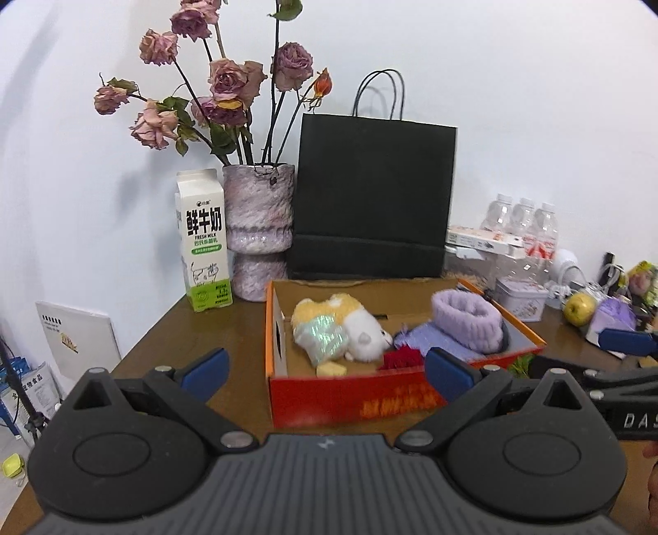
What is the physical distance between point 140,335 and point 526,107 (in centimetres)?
110.5

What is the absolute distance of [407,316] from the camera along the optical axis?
19.92 inches

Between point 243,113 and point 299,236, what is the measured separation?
215 millimetres

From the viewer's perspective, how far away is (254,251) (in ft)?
1.601

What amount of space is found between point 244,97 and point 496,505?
438 mm

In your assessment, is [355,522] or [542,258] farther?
[542,258]

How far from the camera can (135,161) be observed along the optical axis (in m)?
0.563

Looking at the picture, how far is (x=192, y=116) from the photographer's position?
44.7 cm

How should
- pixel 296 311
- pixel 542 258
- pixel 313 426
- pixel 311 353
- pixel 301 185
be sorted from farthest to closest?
1. pixel 542 258
2. pixel 301 185
3. pixel 296 311
4. pixel 311 353
5. pixel 313 426

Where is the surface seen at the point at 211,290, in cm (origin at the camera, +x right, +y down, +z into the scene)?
(-19.4, 2.7, 49.0)

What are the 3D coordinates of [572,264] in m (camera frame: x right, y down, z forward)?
(0.540, -0.023, 0.516)

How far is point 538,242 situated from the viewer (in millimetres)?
536

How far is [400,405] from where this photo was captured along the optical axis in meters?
0.282

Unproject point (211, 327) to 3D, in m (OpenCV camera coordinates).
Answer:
(-0.178, 0.082, 0.445)

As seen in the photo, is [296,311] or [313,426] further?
[296,311]

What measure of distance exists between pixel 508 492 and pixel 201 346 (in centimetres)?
42.1

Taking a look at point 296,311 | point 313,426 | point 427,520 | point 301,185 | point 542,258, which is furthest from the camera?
point 542,258

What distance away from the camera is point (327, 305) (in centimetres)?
42.2

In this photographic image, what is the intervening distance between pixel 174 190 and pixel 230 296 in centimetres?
28.0

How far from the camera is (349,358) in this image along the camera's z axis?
0.384 metres

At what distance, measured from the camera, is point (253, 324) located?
1.523 ft

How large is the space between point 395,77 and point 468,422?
1.971ft

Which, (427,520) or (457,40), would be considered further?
(457,40)
